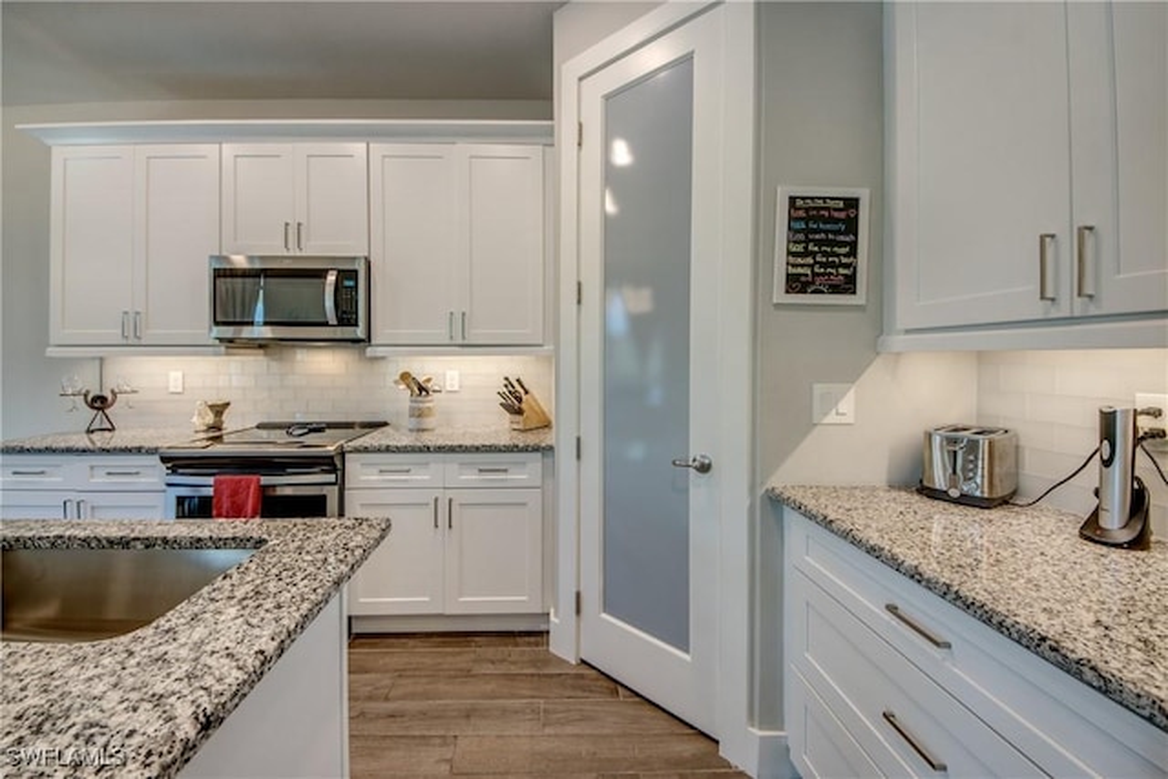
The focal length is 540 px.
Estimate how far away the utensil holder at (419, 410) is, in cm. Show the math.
Endpoints: (421, 395), (421, 431)
Real size ~ 19.4 cm
Size in the image = 431 - 395 = 36 px
Depth = focal length * real size / size in the image = 540 * 19.4 / 36 = 291.0 cm
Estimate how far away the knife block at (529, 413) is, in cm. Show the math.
Endpoints: (511, 419), (551, 419)
Real size ~ 21.4 cm
Size in the image = 551 - 511 = 40 px
Depth = focal length * real size / size in the image = 540 * 21.4 / 40 = 288.9 cm
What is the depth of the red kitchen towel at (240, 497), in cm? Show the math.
Endpoints: (211, 497), (262, 497)
Real size ~ 22.2 cm
Size in the image = 262 - 211 = 51 px
Depth = focal length * real size / size in the image = 540 * 22.2 / 51 = 235.1 cm
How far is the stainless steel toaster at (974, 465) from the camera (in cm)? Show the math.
Endpoints: (921, 465), (1018, 465)
Real size ~ 26.1 cm
Size in the image = 1018 - 921 = 97 px
Depth = focal length * real size / size in the image = 540 * 26.1 / 97 = 145.3 cm
